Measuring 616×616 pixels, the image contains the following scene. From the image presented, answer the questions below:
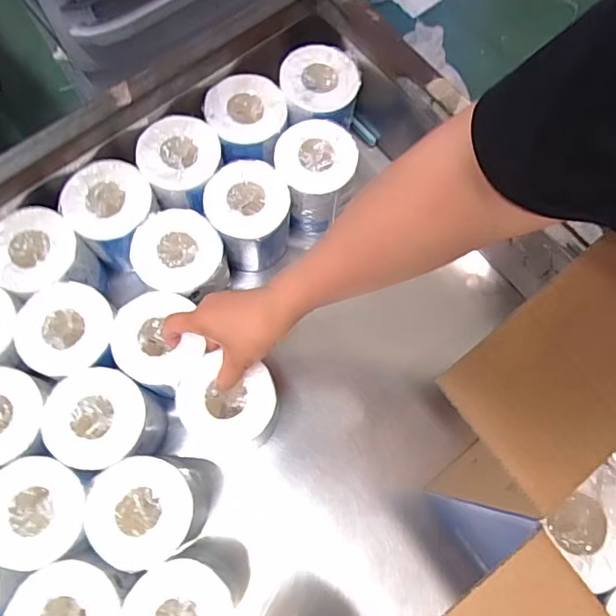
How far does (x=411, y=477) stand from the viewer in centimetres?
61.1

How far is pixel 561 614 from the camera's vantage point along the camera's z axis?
0.914 ft

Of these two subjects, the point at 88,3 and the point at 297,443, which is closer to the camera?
the point at 297,443

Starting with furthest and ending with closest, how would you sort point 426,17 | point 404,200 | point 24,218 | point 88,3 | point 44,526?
point 426,17 → point 88,3 → point 24,218 → point 44,526 → point 404,200

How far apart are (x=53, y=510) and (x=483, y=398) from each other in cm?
41.1

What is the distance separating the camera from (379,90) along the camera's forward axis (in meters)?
0.67

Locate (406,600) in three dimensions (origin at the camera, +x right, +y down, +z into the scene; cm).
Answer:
(10.9, 32.2, 57.4)

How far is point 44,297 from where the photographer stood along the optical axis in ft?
1.80

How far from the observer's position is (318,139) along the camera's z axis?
2.023 ft

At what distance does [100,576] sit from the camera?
473 millimetres

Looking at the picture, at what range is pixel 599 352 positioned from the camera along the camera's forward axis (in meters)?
0.31

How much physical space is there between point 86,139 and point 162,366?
26.1cm

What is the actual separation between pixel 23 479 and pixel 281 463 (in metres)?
0.26

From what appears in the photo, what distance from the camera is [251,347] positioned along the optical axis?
0.47m

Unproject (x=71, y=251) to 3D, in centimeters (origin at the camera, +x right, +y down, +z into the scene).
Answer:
(-25.7, -6.2, 56.8)

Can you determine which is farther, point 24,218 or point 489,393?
point 24,218

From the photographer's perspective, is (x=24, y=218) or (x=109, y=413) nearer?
(x=109, y=413)

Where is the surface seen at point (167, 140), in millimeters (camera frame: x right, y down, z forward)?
(-163, -194, 605)

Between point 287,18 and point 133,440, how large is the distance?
1.692ft

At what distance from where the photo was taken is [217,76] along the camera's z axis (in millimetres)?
624

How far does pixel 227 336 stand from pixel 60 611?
0.28m

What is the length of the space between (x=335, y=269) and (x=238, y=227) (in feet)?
0.72

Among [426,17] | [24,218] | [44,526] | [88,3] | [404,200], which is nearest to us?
[404,200]
